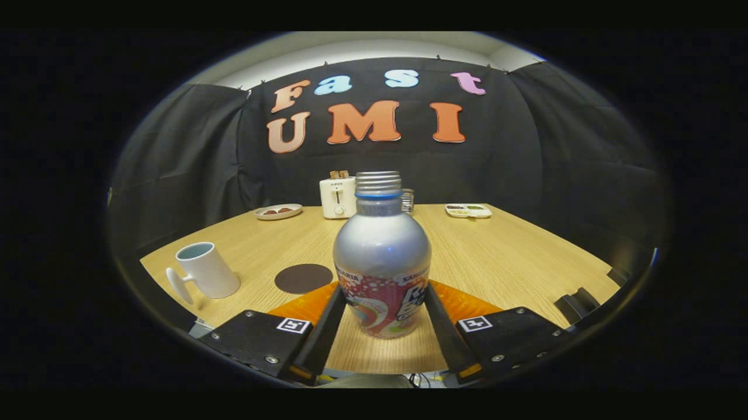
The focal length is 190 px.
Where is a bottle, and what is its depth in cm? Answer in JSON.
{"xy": [382, 262], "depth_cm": 10.1}
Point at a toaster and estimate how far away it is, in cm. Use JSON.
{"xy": [338, 197], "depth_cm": 66.0}
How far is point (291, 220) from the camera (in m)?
0.67
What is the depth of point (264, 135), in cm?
97.7
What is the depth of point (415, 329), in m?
0.16
